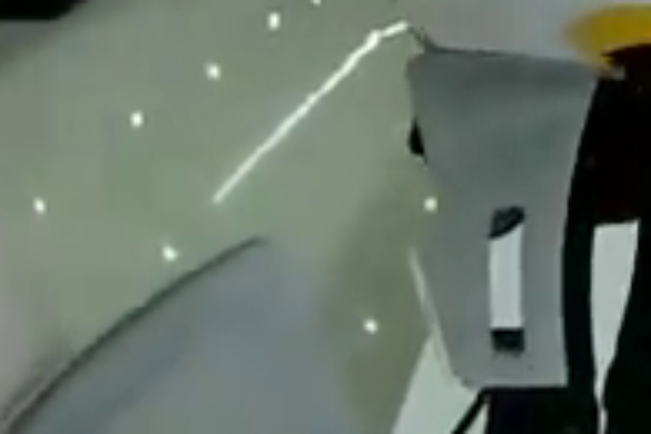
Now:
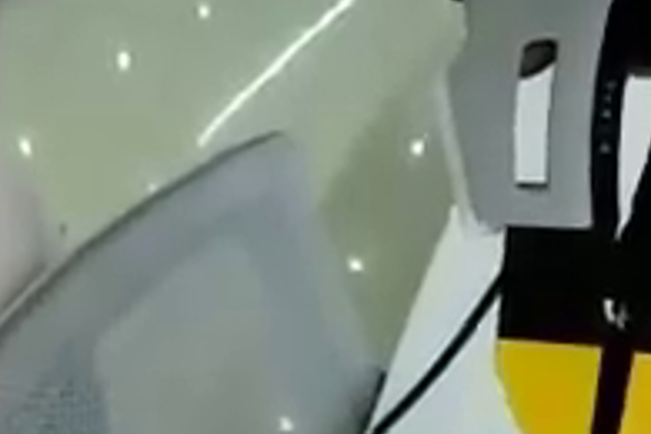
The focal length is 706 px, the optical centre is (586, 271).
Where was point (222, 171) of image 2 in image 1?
[213, 279]
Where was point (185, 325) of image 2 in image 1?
[187, 420]
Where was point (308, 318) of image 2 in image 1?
[307, 407]
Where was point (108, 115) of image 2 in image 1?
[121, 179]
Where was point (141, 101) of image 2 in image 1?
[156, 163]
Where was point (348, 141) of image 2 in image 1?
[359, 203]
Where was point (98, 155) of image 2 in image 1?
[112, 219]
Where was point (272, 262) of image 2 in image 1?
[268, 357]
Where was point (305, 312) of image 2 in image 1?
[303, 401]
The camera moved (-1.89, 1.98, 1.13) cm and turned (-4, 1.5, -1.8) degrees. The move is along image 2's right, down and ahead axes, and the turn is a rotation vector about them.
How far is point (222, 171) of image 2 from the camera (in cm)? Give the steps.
Match in image 1: (213, 279)
Lens distortion: too large to triangulate
Estimated depth ~ 28.1 cm
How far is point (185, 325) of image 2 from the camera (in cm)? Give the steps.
Match in image 1: (187, 420)
Lens distortion: too large to triangulate
Estimated depth ~ 27.0 cm
